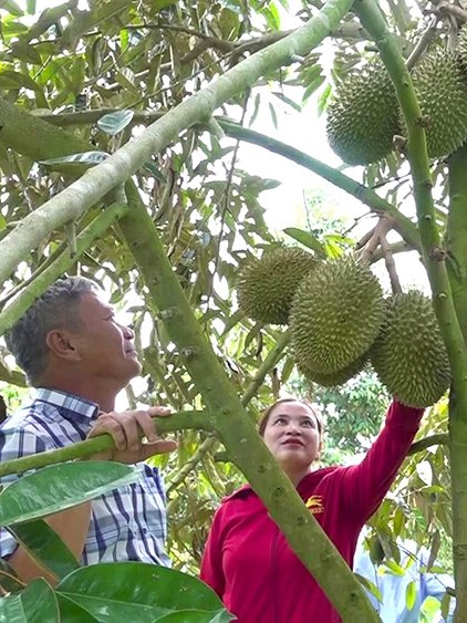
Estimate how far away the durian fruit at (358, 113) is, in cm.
136.9
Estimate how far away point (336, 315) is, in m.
1.314
